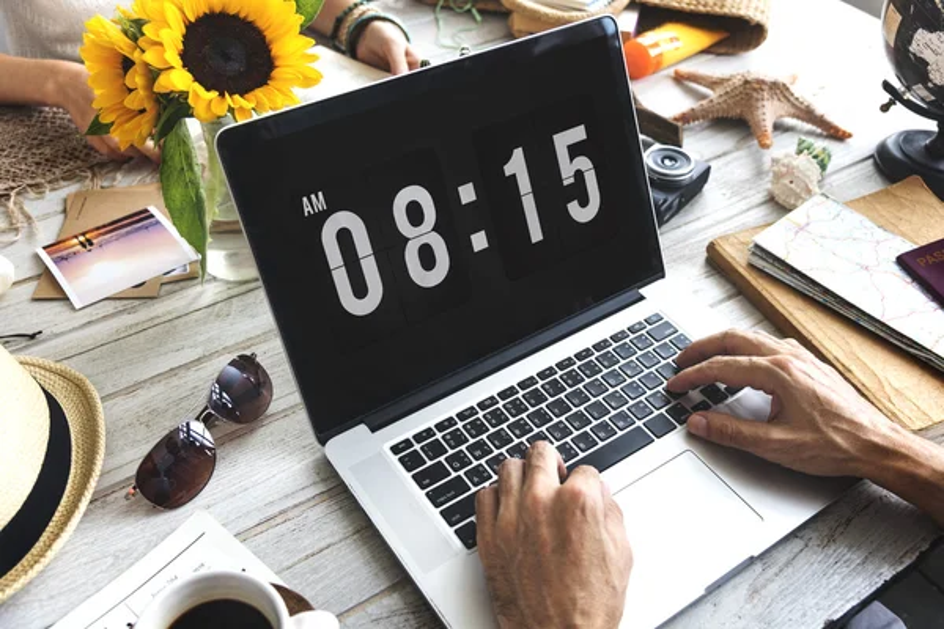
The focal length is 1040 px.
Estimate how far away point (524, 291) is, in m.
0.865
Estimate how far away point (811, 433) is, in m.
0.781
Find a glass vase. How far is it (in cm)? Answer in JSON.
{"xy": [224, 217], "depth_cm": 94.2}
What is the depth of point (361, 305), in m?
0.803
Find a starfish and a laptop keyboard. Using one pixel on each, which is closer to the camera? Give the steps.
Starfish: pixel (754, 104), depth: about 109.9 cm
Laptop keyboard: pixel (560, 415), depth: about 81.8 cm
Comparison: 81.8 < 109.9
Closer to the camera: laptop keyboard
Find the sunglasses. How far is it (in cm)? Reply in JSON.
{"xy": [195, 441], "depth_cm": 79.6}
